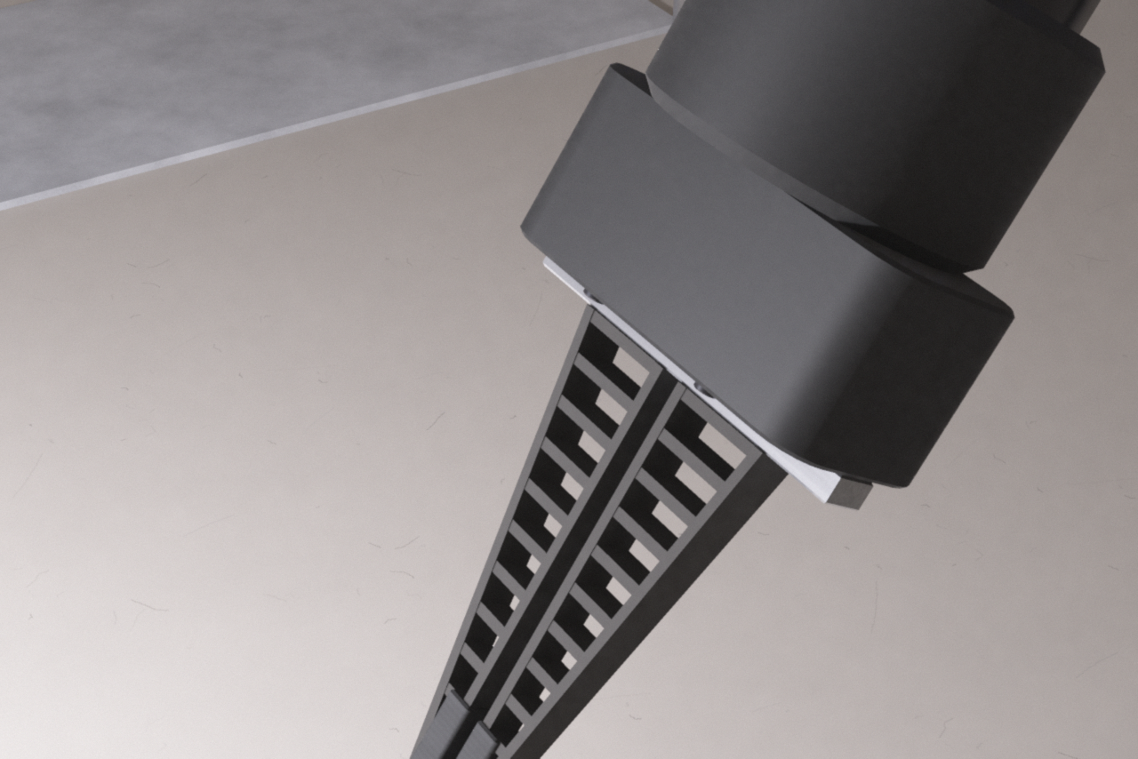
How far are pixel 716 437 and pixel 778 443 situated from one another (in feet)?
2.391

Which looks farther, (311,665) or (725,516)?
(311,665)

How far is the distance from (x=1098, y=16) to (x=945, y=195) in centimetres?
123.2

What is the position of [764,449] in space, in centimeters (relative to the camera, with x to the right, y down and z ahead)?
(3.4, 1.2, 36.1)

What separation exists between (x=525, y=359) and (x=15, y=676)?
340 millimetres

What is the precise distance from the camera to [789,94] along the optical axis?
0.336 meters

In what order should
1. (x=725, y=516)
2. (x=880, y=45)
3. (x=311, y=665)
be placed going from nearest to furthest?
(x=880, y=45) < (x=725, y=516) < (x=311, y=665)

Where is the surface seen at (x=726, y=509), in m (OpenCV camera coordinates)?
(0.028, 0.023, 0.367)

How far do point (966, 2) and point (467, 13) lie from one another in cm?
117.5

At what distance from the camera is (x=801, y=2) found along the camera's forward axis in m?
0.335

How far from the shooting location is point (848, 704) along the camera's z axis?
35.69 inches

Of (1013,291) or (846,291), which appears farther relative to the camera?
(1013,291)

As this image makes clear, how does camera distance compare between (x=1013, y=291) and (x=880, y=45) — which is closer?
(x=880, y=45)

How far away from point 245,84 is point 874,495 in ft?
1.872

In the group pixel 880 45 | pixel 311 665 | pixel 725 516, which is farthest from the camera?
pixel 311 665

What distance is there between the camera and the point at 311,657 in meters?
0.926

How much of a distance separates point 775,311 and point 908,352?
0.023 m

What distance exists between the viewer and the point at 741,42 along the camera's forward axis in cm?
34.1

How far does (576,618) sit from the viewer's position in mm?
392

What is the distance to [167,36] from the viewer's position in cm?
143.8

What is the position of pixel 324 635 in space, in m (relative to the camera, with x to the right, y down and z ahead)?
(-0.112, 0.117, 0.938)

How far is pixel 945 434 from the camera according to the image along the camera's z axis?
107.4cm

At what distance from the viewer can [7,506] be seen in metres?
1.012
